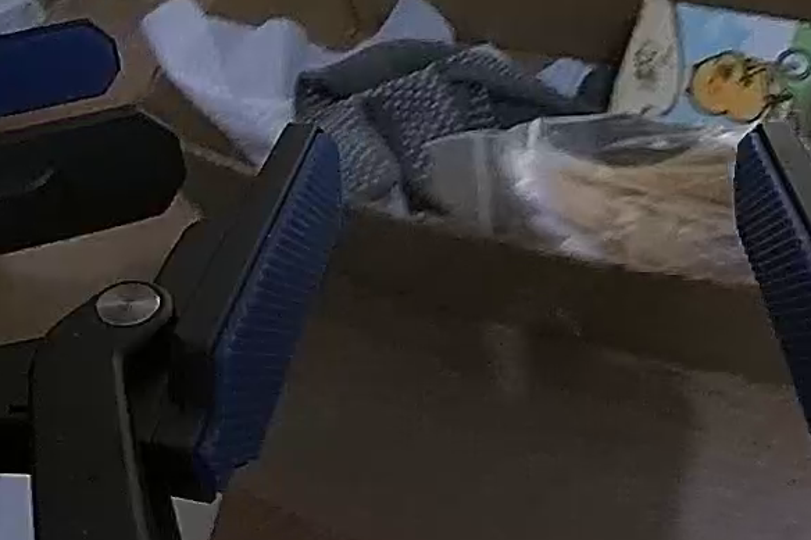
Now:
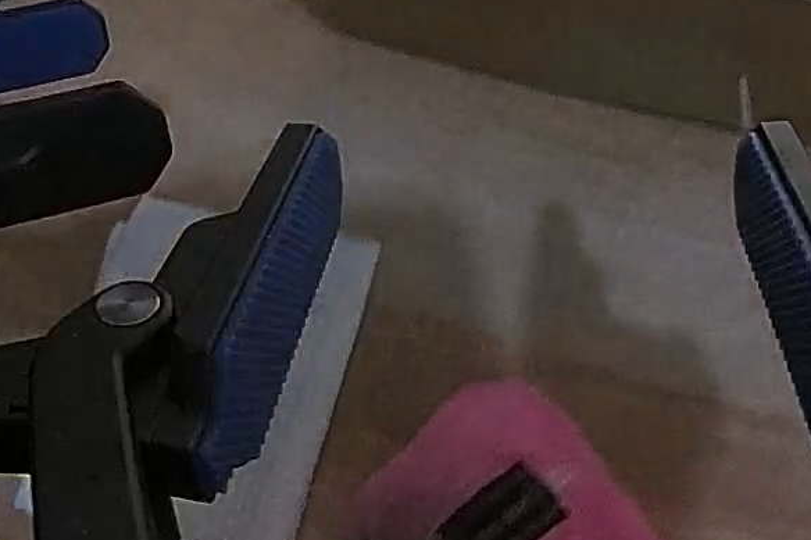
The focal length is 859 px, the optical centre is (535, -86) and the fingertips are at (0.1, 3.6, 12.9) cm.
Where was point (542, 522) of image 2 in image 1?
out of view
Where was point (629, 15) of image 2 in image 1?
[434, 254]
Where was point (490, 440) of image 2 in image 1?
out of view
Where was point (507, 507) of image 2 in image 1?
out of view
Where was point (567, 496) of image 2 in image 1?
out of view
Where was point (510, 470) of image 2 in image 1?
out of view
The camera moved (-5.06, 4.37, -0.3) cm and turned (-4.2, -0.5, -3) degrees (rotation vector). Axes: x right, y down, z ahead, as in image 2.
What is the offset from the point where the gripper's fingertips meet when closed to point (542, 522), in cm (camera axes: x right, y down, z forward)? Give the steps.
In image 1: out of view, so can't triangulate
Depth: about 13.0 cm
Right of the camera: about 0.1 cm
Down from the camera: about 11.3 cm
From the fingertips = (right, down, depth) - fingertips = (0.1, 11.3, 13.0) - (0.1, 3.6, 12.9) = (0.0, 7.7, 0.1) cm
Would the fingertips close on that exact spot? no
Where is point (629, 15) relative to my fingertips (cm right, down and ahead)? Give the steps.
In image 1: (434, 254)
Lens distortion: significant, but it mostly cancels in the depth
With the camera's turn undone = (434, 254) rotated by (4.2, 0.5, 3) degrees = (428, 177)
Disparity in x = 428 - 629 = -201 px
Pixels from centre = 428 - 535 = -107 px
Depth = (focal length * move right - pixels from centre * move ahead) / disparity = (859 * (-5.06) - (-107) * (-0.3)) / (-201) = (-4346.54 - 32.1) / (-201) = -4378.64 / (-201) = 21.8 cm
Right of the camera = (x - centre x) * depth / focal length = (629 - 535) * 21.8 / 859 = 2.4 cm
Down from the camera = (y - centre y) * depth / focal length = (15 - (-86)) * 21.8 / 859 = 2.6 cm
From the fingertips = (right, down, depth) - fingertips = (2.4, 2.6, 21.8) - (0.1, 3.6, 12.9) = (2.3, -1.0, 8.9) cm
Would the fingertips close on that exact spot? no
